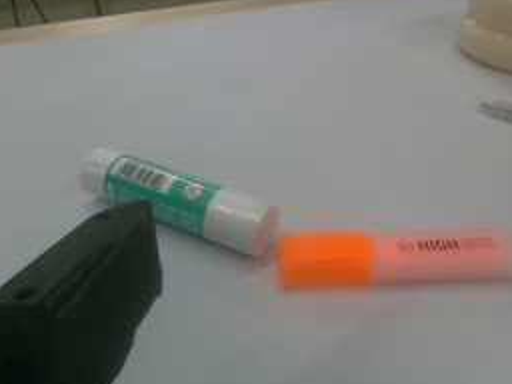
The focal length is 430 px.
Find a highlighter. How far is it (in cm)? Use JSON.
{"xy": [327, 259], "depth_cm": 18.5}
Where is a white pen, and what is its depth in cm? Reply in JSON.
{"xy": [509, 113], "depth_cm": 31.5}
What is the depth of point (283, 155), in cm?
26.4
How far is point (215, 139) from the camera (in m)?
0.271
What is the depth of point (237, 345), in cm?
16.6
